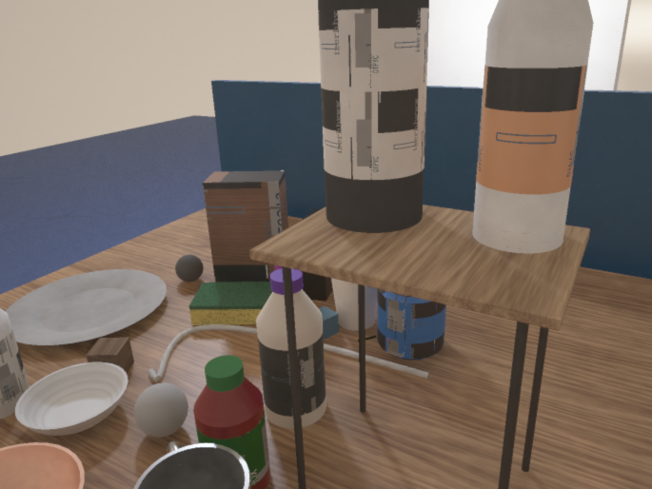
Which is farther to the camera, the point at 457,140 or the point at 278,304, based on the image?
the point at 457,140

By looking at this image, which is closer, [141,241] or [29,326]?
[29,326]

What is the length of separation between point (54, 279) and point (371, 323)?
530mm

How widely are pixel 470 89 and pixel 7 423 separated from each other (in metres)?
0.778

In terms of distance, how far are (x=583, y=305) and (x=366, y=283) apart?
1.689 feet

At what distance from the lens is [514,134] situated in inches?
12.13

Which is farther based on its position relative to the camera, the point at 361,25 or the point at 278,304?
the point at 278,304

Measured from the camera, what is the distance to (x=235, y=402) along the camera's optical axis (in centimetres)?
40.9

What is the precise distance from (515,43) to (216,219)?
20.05 inches

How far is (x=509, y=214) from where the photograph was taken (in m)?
0.327

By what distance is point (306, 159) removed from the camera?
1065 millimetres

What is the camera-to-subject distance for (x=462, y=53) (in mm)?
1491

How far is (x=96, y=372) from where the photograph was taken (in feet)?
1.901

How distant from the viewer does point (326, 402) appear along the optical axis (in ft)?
1.793

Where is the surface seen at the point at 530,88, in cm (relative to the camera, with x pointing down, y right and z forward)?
(-9.1, 11.8, 29.5)

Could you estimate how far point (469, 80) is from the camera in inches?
59.32

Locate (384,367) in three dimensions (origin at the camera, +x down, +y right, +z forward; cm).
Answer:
(14.2, 6.7, 59.8)
